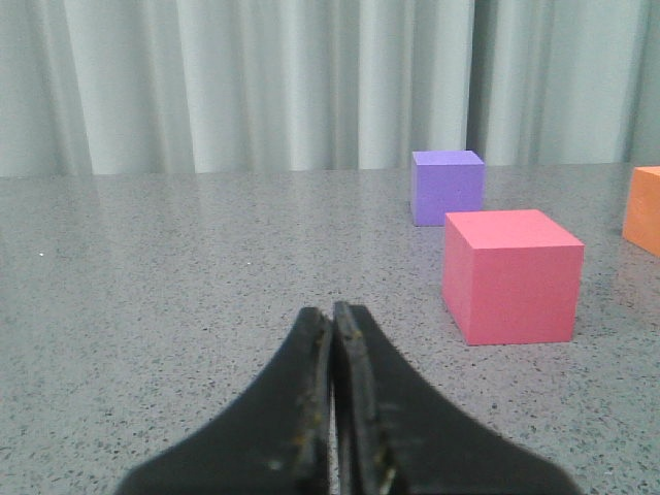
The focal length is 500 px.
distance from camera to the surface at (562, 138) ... 28.1in
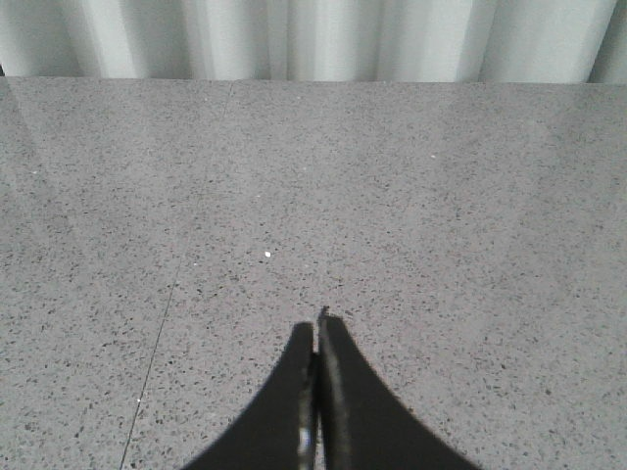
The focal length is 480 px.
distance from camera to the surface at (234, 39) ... 22.6in
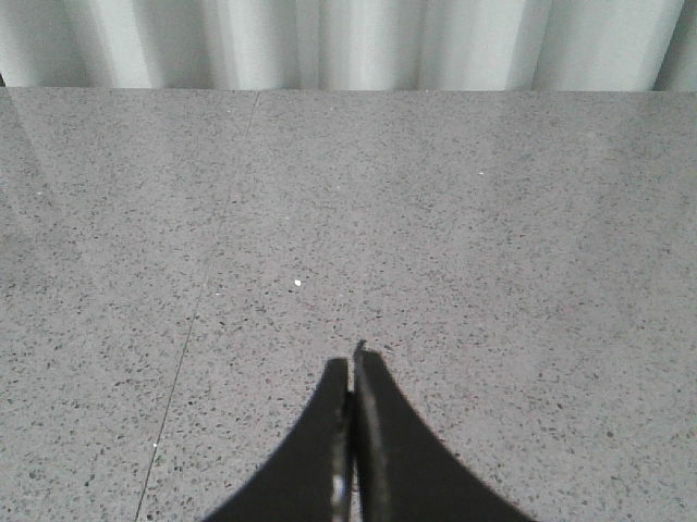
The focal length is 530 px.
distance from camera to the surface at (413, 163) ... 19.2in
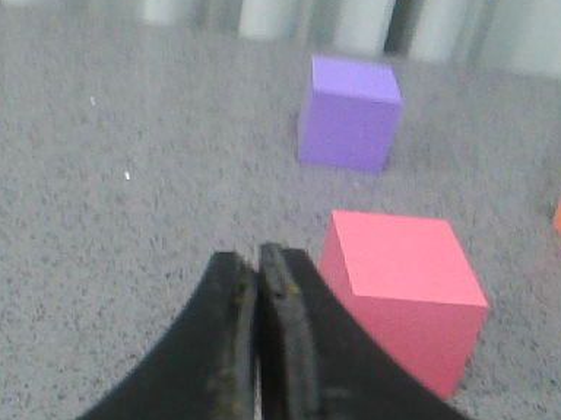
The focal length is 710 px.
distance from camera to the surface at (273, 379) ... 4.0in
